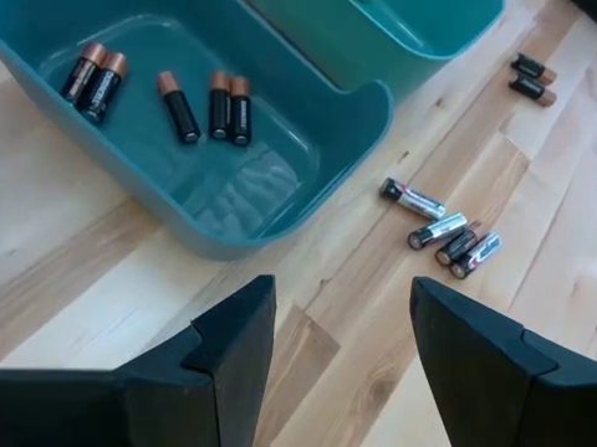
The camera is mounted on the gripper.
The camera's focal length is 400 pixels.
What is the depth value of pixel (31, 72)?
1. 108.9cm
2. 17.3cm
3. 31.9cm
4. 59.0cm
2
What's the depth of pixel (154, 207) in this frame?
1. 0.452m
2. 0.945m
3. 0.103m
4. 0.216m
4
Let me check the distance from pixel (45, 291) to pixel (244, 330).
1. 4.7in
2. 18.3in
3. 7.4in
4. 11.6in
3
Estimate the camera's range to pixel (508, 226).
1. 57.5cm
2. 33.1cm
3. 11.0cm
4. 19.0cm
2
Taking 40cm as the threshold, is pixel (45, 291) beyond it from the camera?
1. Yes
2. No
2
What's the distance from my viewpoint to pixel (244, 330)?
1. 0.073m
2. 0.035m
1
